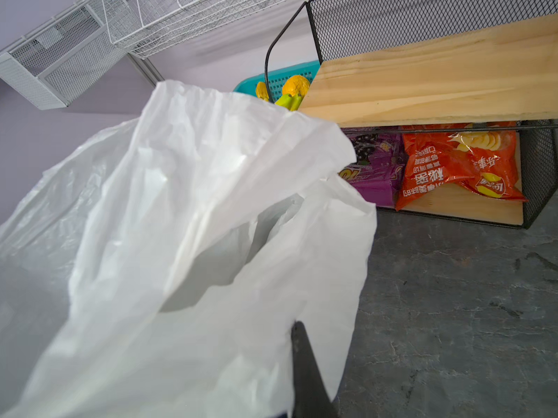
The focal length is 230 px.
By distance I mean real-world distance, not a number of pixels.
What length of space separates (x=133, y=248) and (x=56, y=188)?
0.362ft

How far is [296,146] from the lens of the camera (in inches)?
3.36

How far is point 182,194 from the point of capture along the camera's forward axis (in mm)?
74

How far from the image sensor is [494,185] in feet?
0.967

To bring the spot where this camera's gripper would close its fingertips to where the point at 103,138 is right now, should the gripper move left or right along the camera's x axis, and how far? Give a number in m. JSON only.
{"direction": "left", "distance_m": 0.099}

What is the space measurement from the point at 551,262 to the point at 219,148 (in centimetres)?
39.2

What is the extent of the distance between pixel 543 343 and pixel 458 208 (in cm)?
16.0

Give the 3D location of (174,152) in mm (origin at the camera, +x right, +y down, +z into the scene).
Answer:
(-36, -19, 83)

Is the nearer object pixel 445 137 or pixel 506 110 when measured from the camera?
pixel 506 110

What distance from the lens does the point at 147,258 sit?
6.5cm

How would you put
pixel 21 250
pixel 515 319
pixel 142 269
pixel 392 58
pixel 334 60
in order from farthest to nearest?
pixel 334 60 → pixel 392 58 → pixel 515 319 → pixel 21 250 → pixel 142 269

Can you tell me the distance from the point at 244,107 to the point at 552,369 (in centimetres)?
36.3

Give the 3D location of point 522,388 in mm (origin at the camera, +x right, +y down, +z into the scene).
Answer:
(240, 166, 226)

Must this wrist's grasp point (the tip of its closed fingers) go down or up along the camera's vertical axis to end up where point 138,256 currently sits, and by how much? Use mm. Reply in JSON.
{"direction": "up", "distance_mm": 36}

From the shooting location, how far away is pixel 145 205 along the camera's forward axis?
0.072 metres

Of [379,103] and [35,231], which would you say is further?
[379,103]

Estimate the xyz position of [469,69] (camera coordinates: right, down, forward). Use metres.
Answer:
(0.209, -0.144, 0.243)

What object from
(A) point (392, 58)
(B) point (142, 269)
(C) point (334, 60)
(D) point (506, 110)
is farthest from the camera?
(C) point (334, 60)

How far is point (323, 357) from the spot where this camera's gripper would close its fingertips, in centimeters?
1.8

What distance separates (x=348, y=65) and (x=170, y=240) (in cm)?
37.7

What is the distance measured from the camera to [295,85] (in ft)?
1.675

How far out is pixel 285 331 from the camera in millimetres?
83

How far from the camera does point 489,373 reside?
240 mm

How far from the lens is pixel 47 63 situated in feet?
1.793

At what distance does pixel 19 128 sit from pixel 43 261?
630 millimetres

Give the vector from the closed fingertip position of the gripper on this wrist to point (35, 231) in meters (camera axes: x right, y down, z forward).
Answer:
(-0.139, -0.036, 0.042)

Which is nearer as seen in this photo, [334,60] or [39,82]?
[334,60]
